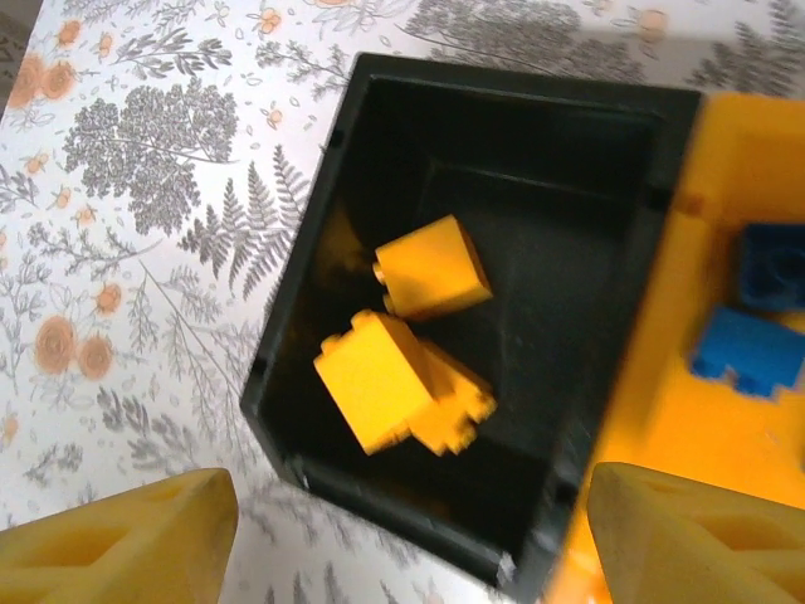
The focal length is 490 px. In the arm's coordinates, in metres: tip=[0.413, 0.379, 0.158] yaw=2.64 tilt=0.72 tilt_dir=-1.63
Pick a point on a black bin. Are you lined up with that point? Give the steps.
Black bin: pixel (302, 327)
Spot straight below the gripper: (517, 436)
Offset right in the picture: about -0.069 m
Offset up in the picture: about 0.044 m
Picture right, in the arm's axes = (cos(yaw), sin(yaw)) = (cos(2.64), sin(2.64)) = (-0.877, 0.481)
Picture up, in the arm's axes = (-sin(yaw), cos(yaw)) = (-0.481, -0.877)
Move = offset right * picture right + offset up * picture up = -0.069 * (-0.877, 0.481) + 0.044 * (-0.481, -0.877) = (0.039, -0.072) m
Goal = tip + move = (0.413, 0.379) + (0.039, -0.072) = (0.452, 0.307) m
Length of the move = sqrt(0.039^2 + (-0.072)^2) = 0.082 m
Lined up (within 0.02 m)? 0.082 >= 0.02, so no
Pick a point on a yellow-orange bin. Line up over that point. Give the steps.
Yellow-orange bin: pixel (742, 164)
Spot straight below the gripper: (517, 436)
Offset right in the picture: about 0.084 m
Offset up in the picture: about 0.086 m
Picture right, in the arm's axes = (cos(yaw), sin(yaw)) = (cos(2.64), sin(2.64)) = (-0.877, 0.481)
Picture up, in the arm's axes = (-sin(yaw), cos(yaw)) = (-0.481, -0.877)
Move = offset right * picture right + offset up * picture up = 0.084 * (-0.877, 0.481) + 0.086 * (-0.481, -0.877) = (-0.115, -0.035) m
Goal = tip + move = (0.413, 0.379) + (-0.115, -0.035) = (0.298, 0.344) m
Length of the move = sqrt((-0.115)^2 + (-0.035)^2) = 0.120 m
Lined up before moving (within 0.02 m)? 0.120 >= 0.02, so no
